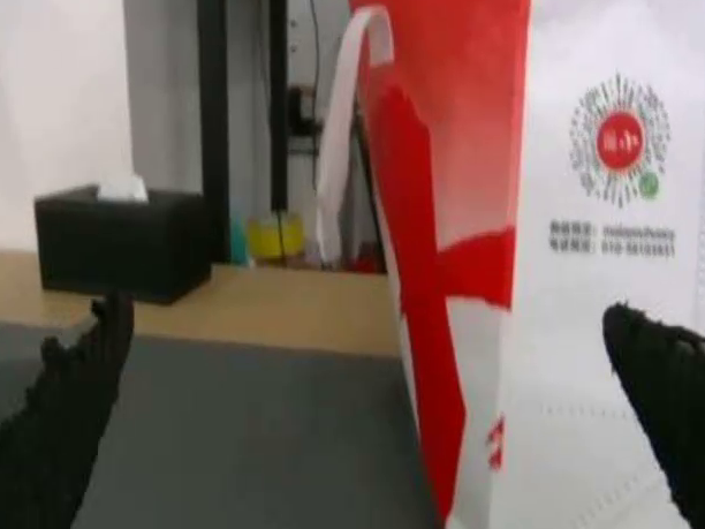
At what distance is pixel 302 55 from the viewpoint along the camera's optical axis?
9.212ft

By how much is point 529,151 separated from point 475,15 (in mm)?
59

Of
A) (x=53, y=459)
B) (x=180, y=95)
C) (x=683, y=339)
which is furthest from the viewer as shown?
(x=180, y=95)

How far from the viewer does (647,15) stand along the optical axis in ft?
0.901

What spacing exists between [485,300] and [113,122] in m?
0.756

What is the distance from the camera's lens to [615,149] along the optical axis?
27.5 cm

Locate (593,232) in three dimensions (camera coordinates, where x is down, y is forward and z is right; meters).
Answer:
(-0.011, 0.277, 0.115)

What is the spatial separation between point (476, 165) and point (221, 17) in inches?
30.27

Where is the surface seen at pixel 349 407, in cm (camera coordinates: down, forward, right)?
(10.2, 52.3, -0.4)

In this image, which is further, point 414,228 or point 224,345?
point 224,345

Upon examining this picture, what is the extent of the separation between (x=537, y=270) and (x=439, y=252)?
0.052 meters

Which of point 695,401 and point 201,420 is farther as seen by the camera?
point 201,420

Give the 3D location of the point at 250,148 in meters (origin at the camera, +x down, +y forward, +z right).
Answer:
(-0.206, 1.339, -0.246)

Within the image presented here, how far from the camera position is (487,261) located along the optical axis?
289 mm

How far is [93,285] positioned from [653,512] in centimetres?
66.4

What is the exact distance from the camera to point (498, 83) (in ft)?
0.929

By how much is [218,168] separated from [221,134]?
0.151 feet

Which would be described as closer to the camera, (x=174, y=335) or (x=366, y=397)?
(x=366, y=397)

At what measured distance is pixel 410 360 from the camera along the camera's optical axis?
352mm

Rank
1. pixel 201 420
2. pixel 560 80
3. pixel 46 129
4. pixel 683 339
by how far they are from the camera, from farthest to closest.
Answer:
pixel 46 129, pixel 201 420, pixel 560 80, pixel 683 339

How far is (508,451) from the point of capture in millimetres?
293

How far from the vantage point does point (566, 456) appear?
0.949ft

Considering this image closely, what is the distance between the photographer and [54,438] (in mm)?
87
